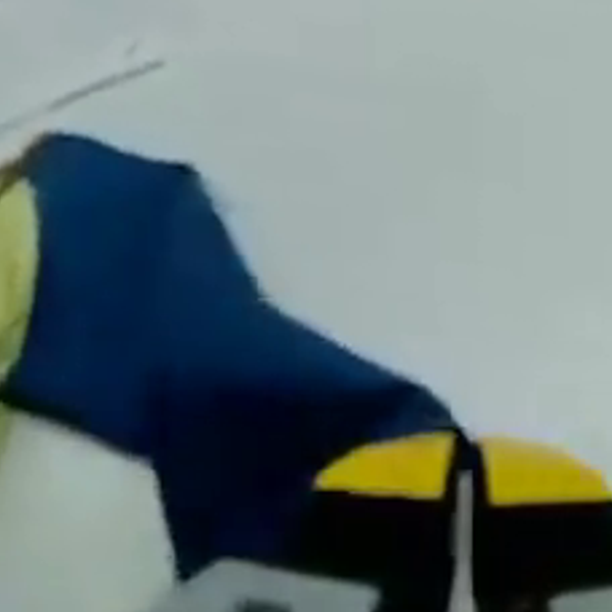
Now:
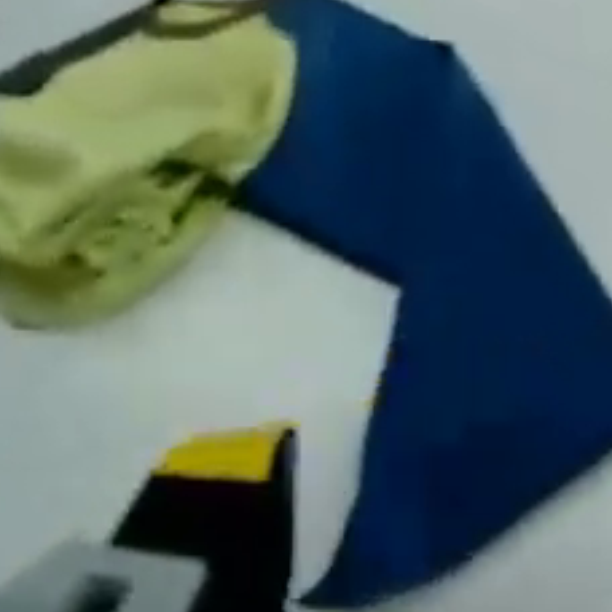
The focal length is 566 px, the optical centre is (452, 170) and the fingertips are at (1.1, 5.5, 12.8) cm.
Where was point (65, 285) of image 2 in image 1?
out of view
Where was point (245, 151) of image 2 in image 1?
[5, 347]
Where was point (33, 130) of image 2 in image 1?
out of view
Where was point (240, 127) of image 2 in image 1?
out of view
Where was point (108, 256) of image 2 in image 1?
out of view
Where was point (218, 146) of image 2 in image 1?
out of view
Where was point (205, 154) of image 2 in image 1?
out of view
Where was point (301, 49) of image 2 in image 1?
[45, 215]
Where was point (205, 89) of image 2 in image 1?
out of view
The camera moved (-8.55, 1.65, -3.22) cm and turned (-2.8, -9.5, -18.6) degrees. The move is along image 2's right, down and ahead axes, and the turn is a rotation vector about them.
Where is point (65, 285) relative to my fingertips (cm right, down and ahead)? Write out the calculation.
In image 1: out of view, so can't triangulate
Depth: about 21.4 cm
Right of the camera: about -18.0 cm
Down from the camera: about 5.4 cm
From the fingertips = (right, down, depth) - fingertips = (-18.0, 5.4, 21.4) - (1.1, 5.5, 12.8) = (-19.1, -0.1, 8.6) cm
Between the fingers? no
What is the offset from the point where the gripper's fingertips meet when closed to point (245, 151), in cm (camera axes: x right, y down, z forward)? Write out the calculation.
In image 1: (5, 347)
Lens distortion: too large to triangulate
Depth: about 25.1 cm
Right of the camera: about -9.6 cm
Down from the camera: about -0.9 cm
From the fingertips = (right, down, depth) - fingertips = (-9.6, -0.9, 25.1) - (1.1, 5.5, 12.8) = (-10.7, -6.4, 12.3) cm
Between the fingers? no
